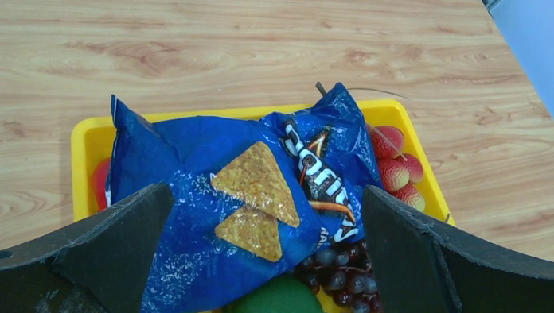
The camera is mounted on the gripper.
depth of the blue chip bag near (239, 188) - 259 mm
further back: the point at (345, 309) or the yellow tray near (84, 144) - the point at (345, 309)
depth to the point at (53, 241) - 84 mm
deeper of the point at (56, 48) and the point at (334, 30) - the point at (334, 30)
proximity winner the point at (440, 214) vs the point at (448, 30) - the point at (440, 214)
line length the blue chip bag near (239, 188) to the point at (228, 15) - 331 mm
